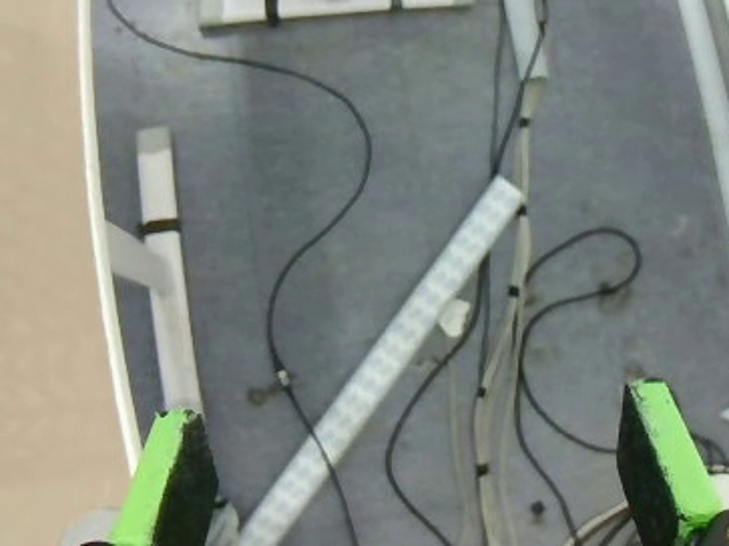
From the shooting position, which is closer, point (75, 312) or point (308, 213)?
point (75, 312)

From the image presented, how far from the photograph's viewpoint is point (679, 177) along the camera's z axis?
128.0 centimetres

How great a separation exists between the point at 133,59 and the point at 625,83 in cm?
92.1

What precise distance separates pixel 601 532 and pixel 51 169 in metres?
1.171

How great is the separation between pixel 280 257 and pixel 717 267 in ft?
2.661

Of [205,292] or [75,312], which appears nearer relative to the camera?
[75,312]

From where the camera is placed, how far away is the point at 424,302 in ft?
3.933

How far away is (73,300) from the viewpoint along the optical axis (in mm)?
335

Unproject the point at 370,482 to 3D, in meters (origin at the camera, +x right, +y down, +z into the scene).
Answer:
(0.005, 0.356, 1.204)

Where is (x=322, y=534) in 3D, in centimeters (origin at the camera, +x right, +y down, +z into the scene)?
(-7.9, 44.6, 119.0)

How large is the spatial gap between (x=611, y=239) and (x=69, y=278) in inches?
43.25

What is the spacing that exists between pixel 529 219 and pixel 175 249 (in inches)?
23.98

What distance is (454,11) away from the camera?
4.191 feet

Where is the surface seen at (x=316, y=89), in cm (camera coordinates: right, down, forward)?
(-8.8, -32.0, 125.0)

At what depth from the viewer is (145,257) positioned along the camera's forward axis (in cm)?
104.7

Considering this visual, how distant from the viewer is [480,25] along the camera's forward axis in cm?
127.8

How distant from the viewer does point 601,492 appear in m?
1.220

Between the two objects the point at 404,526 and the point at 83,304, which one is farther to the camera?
the point at 404,526

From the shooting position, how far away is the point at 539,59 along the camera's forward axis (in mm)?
1276

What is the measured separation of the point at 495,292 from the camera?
123.8 centimetres

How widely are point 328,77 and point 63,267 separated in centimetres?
98.2
